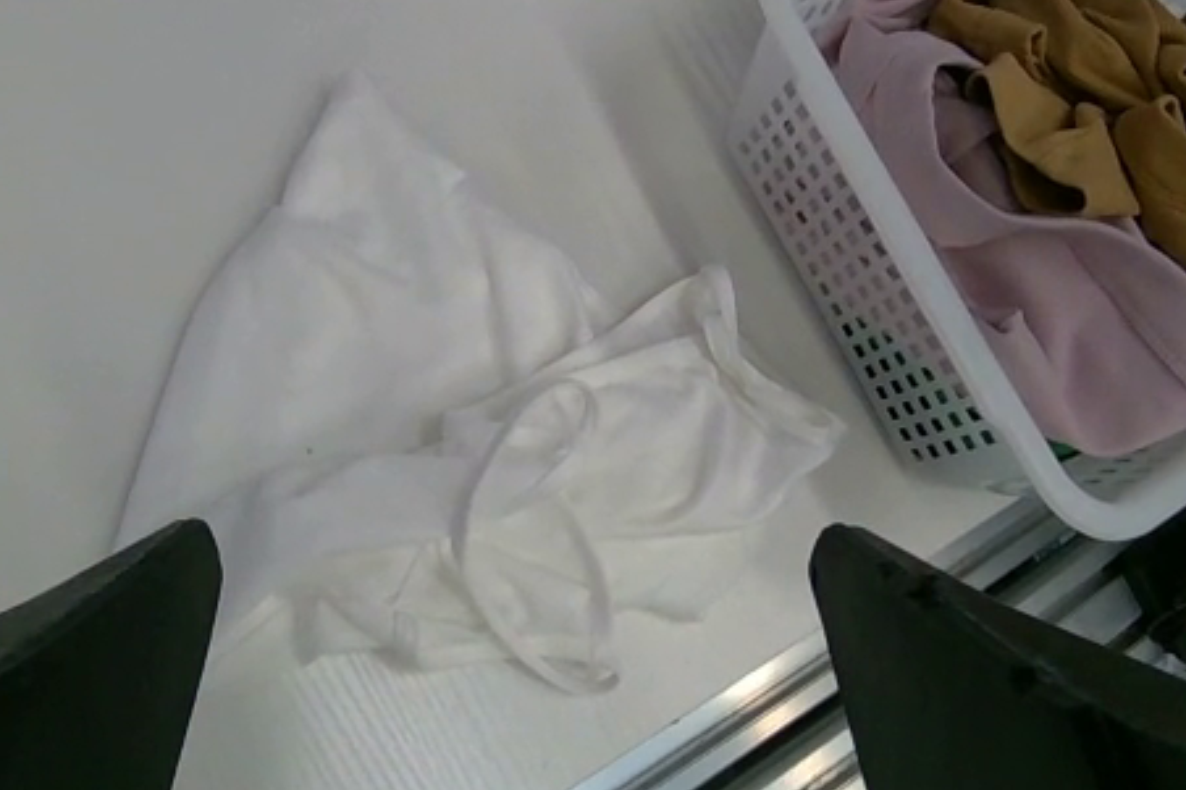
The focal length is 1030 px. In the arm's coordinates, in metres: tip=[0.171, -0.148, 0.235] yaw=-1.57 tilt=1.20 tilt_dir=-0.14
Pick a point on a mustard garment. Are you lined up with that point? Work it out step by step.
Mustard garment: pixel (1147, 114)
Spot straight below the gripper: (302, 651)
Error right in the picture: about 0.278 m
Error up in the picture: about 0.197 m
Picture right, in the arm's axes = (cos(yaw), sin(yaw)) = (cos(-1.57), sin(-1.57)) = (0.001, -1.000)
Picture up, in the arm's axes = (-sin(yaw), cos(yaw)) = (1.000, 0.001)
Move = error right * picture right + error up * picture up = 0.278 * (0.001, -1.000) + 0.197 * (1.000, 0.001) = (0.197, -0.278) m
Goal = tip + move = (0.171, -0.148) + (0.197, -0.278) = (0.368, -0.426) m
Distance to move = sqrt(0.197^2 + (-0.278)^2) = 0.341 m
Lined up (within 0.02 m)? 0.341 >= 0.02, so no
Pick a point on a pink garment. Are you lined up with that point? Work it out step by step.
Pink garment: pixel (1119, 350)
Spot straight below the gripper: (302, 651)
Error right in the picture: about 0.269 m
Error up in the picture: about 0.108 m
Picture right, in the arm's axes = (cos(yaw), sin(yaw)) = (cos(-1.57), sin(-1.57)) = (0.001, -1.000)
Picture up, in the arm's axes = (-sin(yaw), cos(yaw)) = (1.000, 0.001)
Move = error right * picture right + error up * picture up = 0.269 * (0.001, -1.000) + 0.108 * (1.000, 0.001) = (0.108, -0.269) m
Goal = tip + move = (0.171, -0.148) + (0.108, -0.269) = (0.279, -0.417) m
Distance to move = sqrt(0.108^2 + (-0.269)^2) = 0.290 m
Lined up (within 0.02 m)? 0.290 >= 0.02, so no
